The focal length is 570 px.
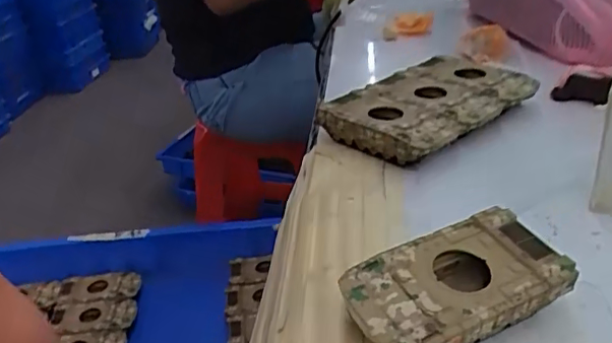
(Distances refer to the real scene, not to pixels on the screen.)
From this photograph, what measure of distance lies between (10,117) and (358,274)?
2.368 m

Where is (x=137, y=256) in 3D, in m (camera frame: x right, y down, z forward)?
(-0.214, 0.108, 0.730)

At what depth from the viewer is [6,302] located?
28.0 cm

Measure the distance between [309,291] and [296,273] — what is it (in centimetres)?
2.1

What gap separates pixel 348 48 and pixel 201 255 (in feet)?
1.064

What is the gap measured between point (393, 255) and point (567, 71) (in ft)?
0.911

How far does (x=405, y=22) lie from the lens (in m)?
0.620

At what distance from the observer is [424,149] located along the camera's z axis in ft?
1.189

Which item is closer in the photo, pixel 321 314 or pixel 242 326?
pixel 321 314

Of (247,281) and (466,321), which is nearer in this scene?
(466,321)

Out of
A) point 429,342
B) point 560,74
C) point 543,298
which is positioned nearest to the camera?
point 429,342

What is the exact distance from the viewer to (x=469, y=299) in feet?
0.767

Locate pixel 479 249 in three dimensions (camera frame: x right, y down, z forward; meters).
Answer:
(0.077, 0.035, 0.255)

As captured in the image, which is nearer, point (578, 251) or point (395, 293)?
point (395, 293)

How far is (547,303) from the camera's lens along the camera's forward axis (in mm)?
249

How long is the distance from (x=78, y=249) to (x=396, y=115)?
0.519 meters

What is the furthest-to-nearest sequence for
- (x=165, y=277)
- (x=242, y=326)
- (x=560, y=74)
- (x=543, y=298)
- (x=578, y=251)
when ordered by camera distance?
(x=165, y=277), (x=242, y=326), (x=560, y=74), (x=578, y=251), (x=543, y=298)

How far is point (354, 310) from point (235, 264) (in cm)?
50.2

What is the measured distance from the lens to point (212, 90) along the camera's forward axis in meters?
0.993

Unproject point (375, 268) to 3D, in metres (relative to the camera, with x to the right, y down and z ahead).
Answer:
(0.030, 0.042, 0.247)

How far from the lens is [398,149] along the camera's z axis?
0.369 m

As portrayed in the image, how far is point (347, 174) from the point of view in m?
0.375

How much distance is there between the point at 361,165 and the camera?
0.386m
